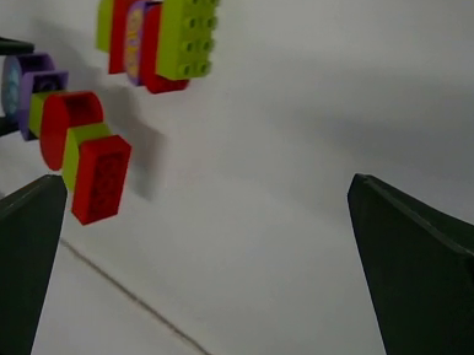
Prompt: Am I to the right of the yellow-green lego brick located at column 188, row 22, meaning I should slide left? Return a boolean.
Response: True

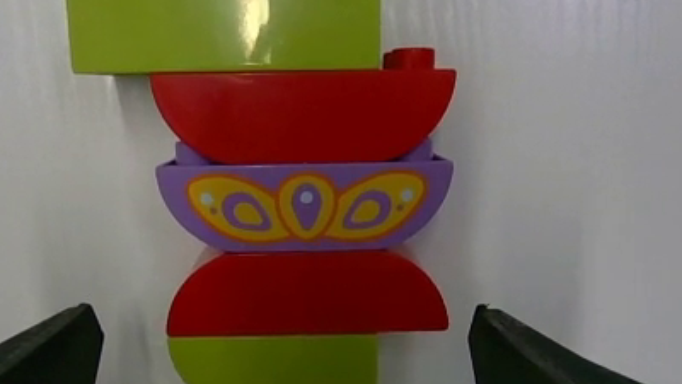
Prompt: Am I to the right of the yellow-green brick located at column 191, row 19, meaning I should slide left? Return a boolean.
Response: True

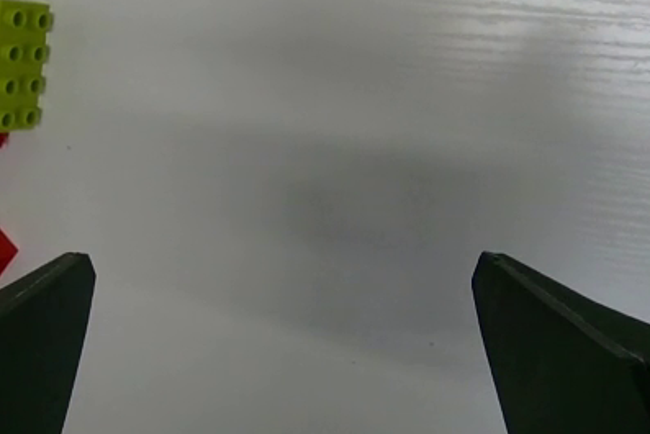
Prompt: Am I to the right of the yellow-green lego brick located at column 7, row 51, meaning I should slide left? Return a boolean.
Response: True

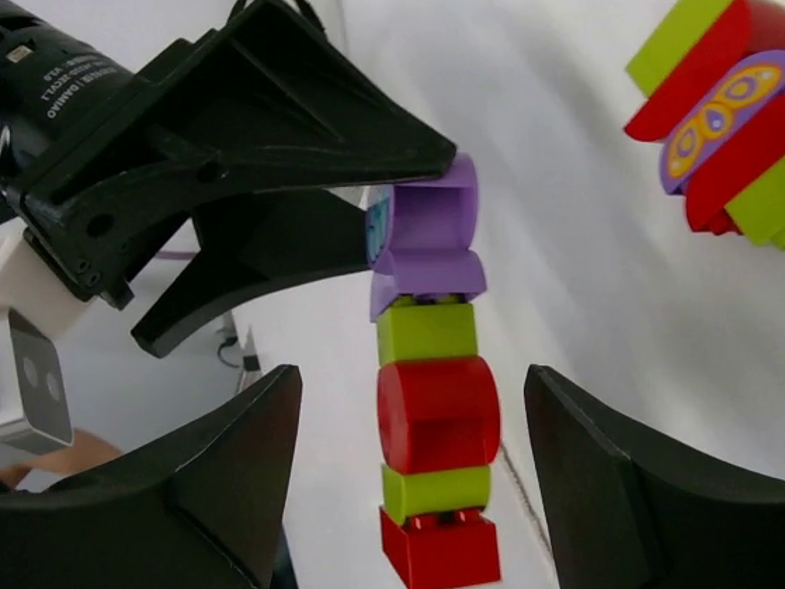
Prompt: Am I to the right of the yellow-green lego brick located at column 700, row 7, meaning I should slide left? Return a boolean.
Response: False

